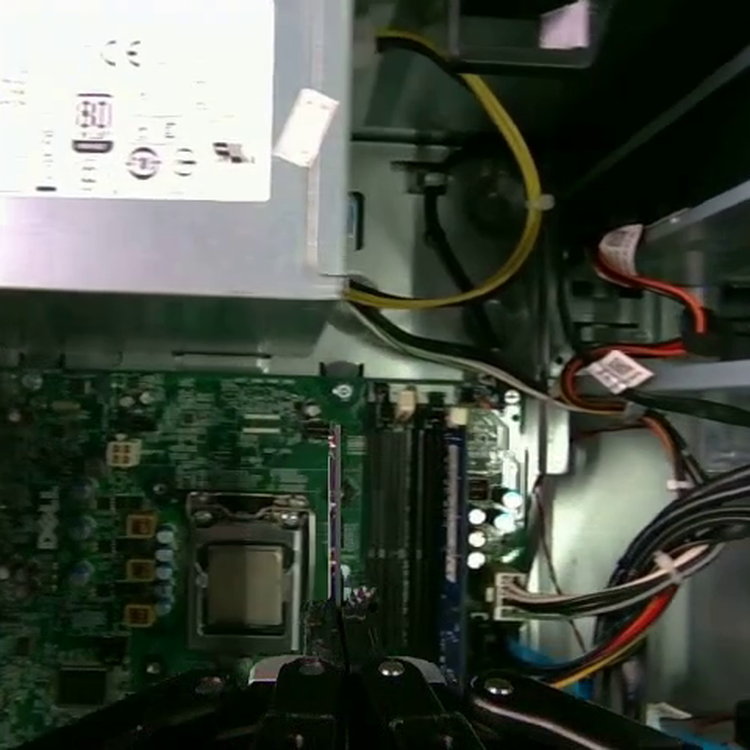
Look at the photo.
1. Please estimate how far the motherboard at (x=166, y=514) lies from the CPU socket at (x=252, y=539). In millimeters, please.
Around 38 millimeters, point to point.
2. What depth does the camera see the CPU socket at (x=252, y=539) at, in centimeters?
Roughly 25.6 centimeters from the viewpoint.
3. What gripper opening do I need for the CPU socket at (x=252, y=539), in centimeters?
Around 5.0 centimeters, I'd say.
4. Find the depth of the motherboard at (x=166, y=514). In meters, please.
It's about 0.261 meters away.
